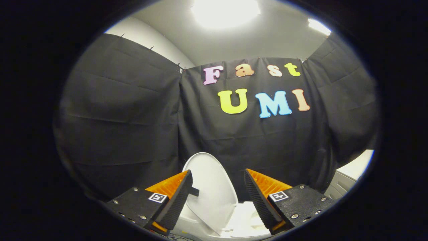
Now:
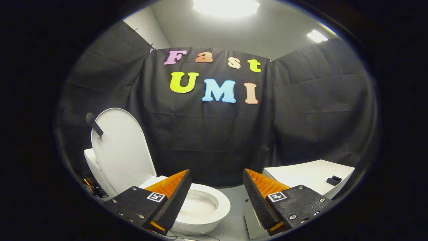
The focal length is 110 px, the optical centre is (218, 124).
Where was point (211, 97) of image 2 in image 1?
[268, 113]
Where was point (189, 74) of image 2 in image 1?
[237, 91]
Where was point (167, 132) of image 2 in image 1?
[231, 156]
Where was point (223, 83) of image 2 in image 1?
[274, 95]
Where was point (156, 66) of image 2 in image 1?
[197, 88]
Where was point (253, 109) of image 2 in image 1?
[307, 115]
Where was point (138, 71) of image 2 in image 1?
[178, 96]
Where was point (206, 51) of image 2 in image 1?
[242, 63]
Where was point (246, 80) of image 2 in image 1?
[292, 86]
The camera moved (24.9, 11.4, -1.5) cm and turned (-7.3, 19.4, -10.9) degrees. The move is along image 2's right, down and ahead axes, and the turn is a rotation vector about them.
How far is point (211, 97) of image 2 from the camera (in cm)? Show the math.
Same point in image 1: (268, 113)
Lens distortion: too large to triangulate
Depth by eye: about 112.2 cm
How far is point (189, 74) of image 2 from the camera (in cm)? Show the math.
Same point in image 1: (237, 91)
Lens distortion: too large to triangulate
Depth by eye: about 108.7 cm
